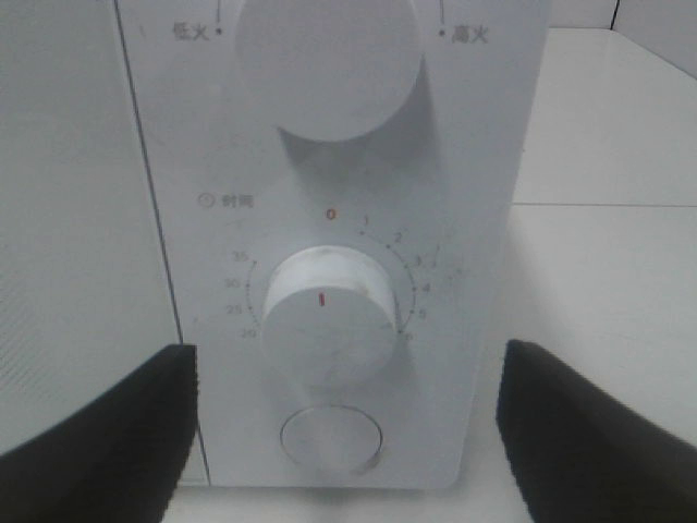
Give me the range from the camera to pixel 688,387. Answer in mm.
270 millimeters
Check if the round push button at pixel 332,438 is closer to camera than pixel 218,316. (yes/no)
No
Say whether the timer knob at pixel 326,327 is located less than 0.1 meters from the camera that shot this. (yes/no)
No
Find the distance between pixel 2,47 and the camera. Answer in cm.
13 centimeters
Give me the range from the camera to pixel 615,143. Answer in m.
0.51 meters
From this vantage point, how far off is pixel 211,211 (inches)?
6 inches
